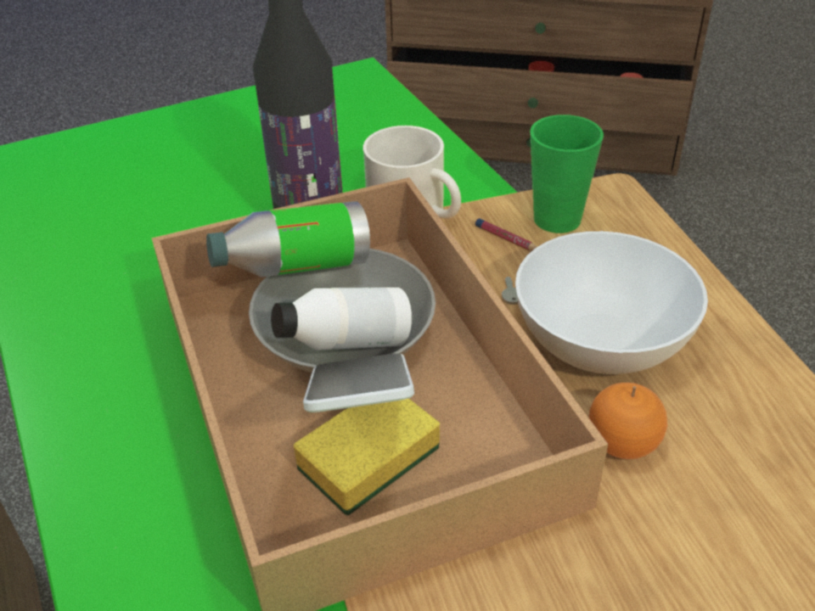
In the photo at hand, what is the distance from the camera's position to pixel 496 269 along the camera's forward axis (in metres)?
0.907

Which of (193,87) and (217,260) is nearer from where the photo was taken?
(217,260)

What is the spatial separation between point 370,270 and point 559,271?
18.2 cm

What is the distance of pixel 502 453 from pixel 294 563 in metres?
0.213

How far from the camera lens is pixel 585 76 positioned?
225.3 cm

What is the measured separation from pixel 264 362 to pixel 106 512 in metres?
0.190

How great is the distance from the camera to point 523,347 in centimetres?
72.0

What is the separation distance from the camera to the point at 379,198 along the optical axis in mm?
897

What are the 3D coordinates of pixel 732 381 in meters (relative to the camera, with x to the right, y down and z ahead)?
(0.285, 0.067, 0.782)

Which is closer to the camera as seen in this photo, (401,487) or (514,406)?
(401,487)

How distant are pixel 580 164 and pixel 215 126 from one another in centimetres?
50.1

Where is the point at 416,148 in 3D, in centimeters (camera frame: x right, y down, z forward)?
(1.0, -17.4, 98.1)

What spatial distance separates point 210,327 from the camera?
33.25 inches

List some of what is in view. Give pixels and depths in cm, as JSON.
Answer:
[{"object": "sponge", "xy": [366, 451], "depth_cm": 68.7}, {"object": "key", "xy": [509, 293], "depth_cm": 87.3}]

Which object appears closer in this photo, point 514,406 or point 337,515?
point 337,515

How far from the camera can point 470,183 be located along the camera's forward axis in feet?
3.384

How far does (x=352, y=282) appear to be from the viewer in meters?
0.866

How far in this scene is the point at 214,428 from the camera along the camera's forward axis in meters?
0.653
